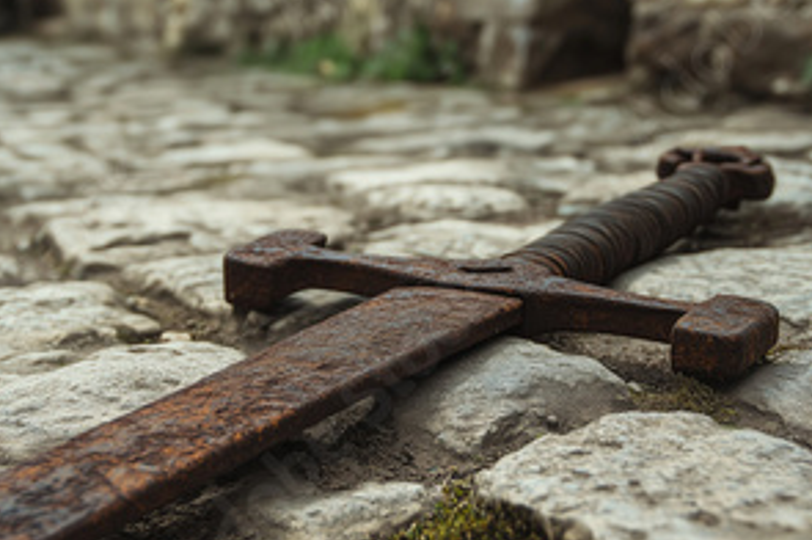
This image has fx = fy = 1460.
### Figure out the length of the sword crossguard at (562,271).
My estimate is 0.210m.

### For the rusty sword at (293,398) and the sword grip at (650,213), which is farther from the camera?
Looks like the sword grip.

